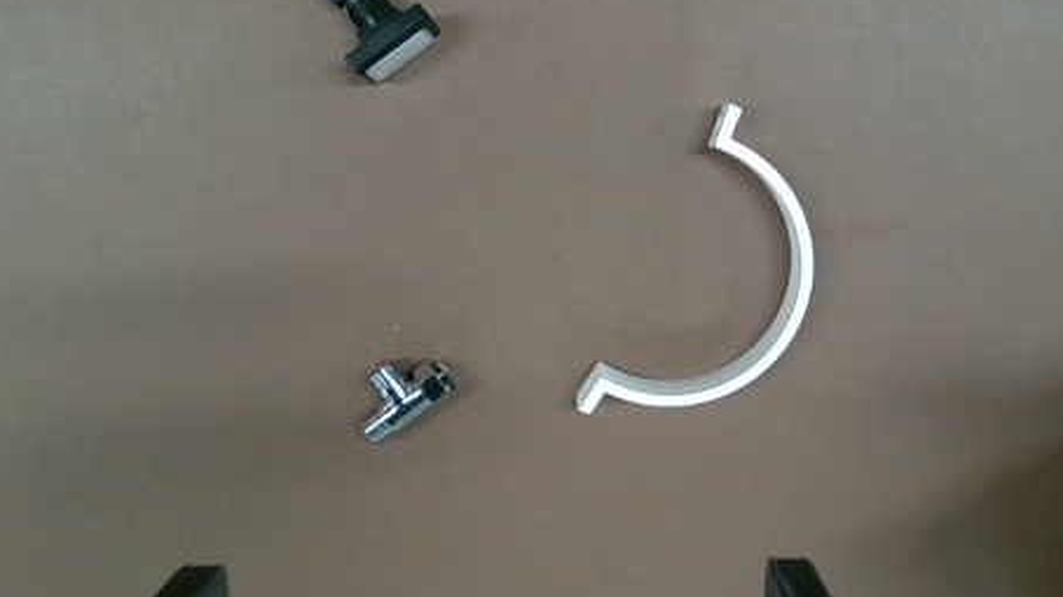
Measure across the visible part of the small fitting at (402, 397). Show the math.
Physical size ≈ 3.8 cm
Opposite edges: (379, 366), (418, 419)
Apparent size = sqrt((418 - 379)^2 + (419 - 366)^2) = 66 px
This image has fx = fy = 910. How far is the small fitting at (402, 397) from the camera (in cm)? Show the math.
Distance = focal length * physical size / apparent size = 910 * 3.8 / 66 = 52.4 cm
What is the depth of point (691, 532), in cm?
55.5
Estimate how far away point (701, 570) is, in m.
0.56
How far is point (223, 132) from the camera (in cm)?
51.9
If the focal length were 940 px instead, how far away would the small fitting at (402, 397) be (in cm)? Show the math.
Distance = focal length * physical size / apparent size = 940 * 3.8 / 66 = 54.1 cm
